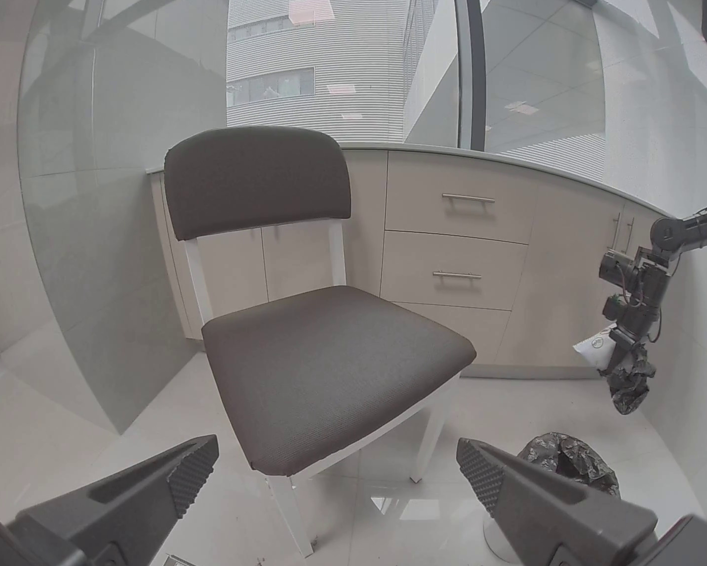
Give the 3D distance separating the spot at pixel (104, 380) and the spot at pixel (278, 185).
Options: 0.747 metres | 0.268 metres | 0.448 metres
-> 0.747 metres
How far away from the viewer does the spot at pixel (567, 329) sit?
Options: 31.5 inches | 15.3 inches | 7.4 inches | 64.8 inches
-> 31.5 inches
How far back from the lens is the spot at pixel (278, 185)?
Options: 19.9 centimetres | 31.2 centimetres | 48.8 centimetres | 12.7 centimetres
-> 48.8 centimetres
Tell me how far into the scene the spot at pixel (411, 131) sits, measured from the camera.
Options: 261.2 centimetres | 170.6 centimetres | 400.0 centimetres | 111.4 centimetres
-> 111.4 centimetres
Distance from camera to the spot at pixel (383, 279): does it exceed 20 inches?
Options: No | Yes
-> Yes
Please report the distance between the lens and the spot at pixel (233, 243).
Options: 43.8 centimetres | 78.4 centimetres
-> 78.4 centimetres
